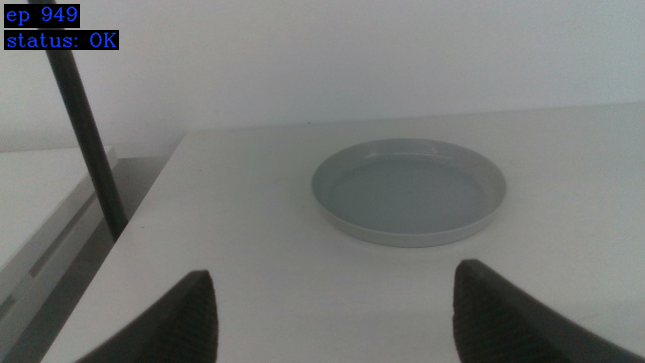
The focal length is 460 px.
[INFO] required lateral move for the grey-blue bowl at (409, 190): right
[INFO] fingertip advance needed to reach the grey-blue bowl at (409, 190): 32.5 cm
